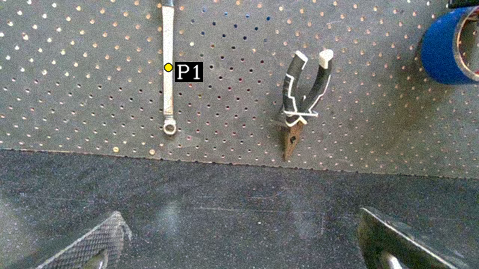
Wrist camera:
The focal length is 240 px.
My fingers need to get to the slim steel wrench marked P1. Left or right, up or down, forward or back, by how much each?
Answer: 10 cm left, 1 cm up and 23 cm forward
